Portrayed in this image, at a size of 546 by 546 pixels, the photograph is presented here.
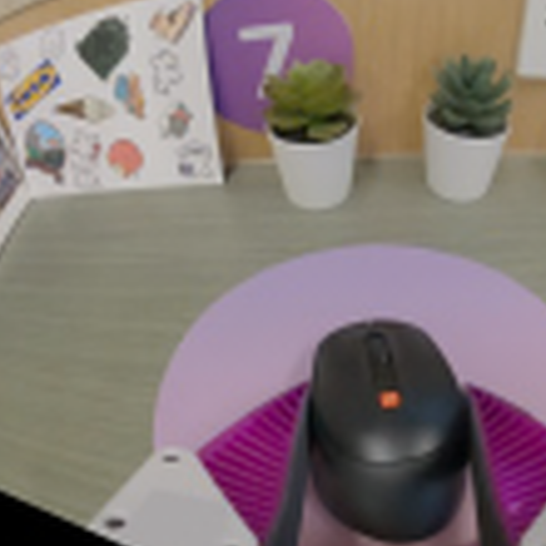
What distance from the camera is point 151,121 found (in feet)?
1.03

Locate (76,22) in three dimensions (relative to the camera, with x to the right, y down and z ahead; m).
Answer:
(-0.165, -0.178, 0.266)

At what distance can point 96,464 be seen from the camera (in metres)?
0.21

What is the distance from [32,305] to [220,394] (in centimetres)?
17.4

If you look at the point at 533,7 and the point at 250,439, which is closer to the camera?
the point at 250,439

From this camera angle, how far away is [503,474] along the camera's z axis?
95 millimetres

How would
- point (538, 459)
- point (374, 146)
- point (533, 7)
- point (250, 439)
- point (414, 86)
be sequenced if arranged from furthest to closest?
1. point (374, 146)
2. point (414, 86)
3. point (533, 7)
4. point (250, 439)
5. point (538, 459)

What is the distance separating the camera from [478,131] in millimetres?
252

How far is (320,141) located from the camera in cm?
26.9

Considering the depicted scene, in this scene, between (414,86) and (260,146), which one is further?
(260,146)

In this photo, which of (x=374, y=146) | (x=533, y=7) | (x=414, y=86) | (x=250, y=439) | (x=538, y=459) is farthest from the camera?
(x=374, y=146)

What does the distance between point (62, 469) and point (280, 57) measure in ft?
0.98

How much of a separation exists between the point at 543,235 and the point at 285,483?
248 millimetres

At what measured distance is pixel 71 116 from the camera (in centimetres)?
31.9

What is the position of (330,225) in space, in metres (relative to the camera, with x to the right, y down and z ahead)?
(0.038, -0.032, 0.291)

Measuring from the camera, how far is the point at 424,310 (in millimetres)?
230

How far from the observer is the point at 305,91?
0.829 feet

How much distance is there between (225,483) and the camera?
0.10 m

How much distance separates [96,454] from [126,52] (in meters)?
0.27

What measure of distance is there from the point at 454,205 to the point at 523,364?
0.438ft

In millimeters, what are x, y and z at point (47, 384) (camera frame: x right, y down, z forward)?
(-150, 74, 243)

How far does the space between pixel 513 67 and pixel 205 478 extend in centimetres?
31.6
